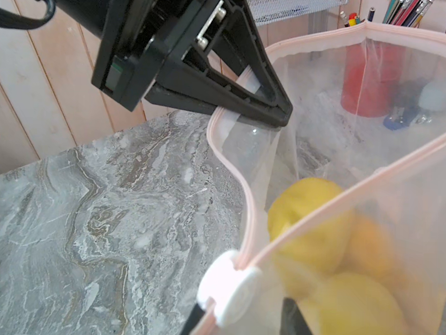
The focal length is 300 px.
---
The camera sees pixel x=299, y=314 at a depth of 8.5 centimetres.
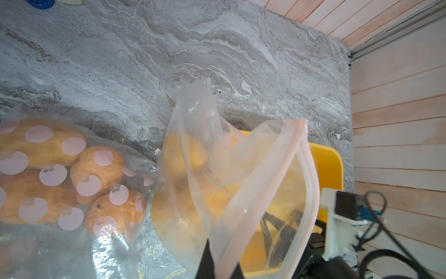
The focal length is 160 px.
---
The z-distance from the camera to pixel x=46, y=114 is 24.9 centimetres.
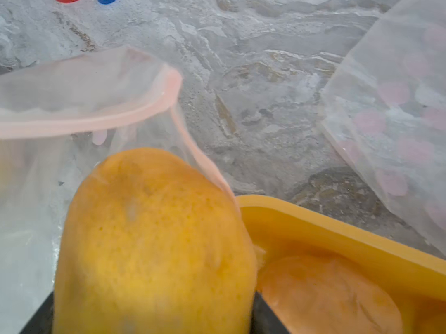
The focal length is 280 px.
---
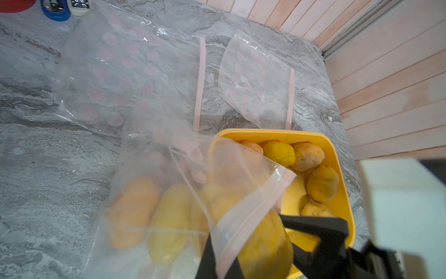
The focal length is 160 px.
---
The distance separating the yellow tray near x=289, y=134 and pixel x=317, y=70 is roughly 39.1 centimetres.
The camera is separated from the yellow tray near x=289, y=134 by 35.0 centimetres.
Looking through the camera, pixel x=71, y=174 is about 23.4 centimetres away.
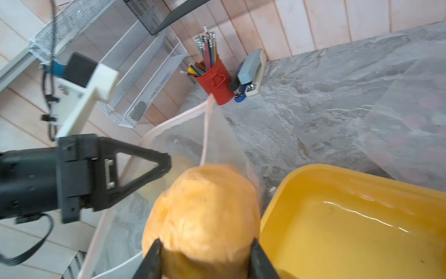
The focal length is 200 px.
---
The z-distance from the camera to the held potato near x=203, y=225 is 7.5 centimetres.
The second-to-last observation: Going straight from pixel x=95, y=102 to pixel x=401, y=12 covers 86.5 centimetres.
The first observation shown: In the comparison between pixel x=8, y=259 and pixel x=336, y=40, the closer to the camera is pixel x=336, y=40.
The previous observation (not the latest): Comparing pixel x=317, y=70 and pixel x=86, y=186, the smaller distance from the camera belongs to pixel x=86, y=186.
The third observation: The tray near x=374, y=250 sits 19.9 centimetres from the camera.
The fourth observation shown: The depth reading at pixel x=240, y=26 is 46.9 centimetres.
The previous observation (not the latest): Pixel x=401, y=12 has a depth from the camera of 48.4 centimetres.
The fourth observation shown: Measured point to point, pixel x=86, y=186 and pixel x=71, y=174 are 2.7 centimetres apart.
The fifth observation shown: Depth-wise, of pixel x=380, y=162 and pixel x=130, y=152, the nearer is pixel x=130, y=152.
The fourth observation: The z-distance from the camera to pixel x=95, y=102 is 27.0 centimetres.
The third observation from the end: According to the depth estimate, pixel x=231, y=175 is 28.6 centimetres from the camera.
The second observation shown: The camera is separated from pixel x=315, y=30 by 48.6 centimetres.
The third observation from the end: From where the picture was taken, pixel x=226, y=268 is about 8.0 centimetres away.
